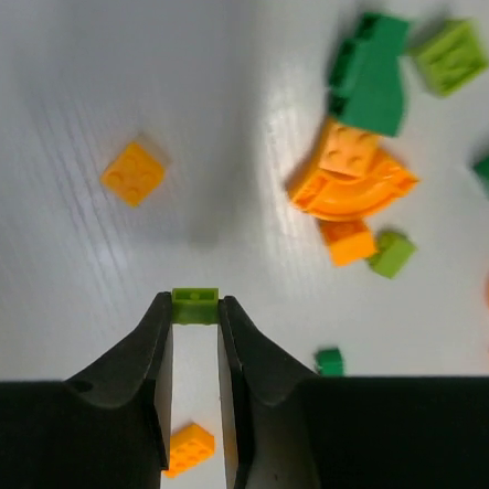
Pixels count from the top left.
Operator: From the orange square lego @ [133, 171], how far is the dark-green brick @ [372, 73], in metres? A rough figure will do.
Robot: approx. 0.08 metres
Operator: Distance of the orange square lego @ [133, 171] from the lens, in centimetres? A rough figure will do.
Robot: approx. 14 centimetres
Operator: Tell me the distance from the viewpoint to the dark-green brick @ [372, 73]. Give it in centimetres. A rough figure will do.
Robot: approx. 12 centimetres
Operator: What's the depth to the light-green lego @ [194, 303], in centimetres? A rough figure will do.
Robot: approx. 14 centimetres
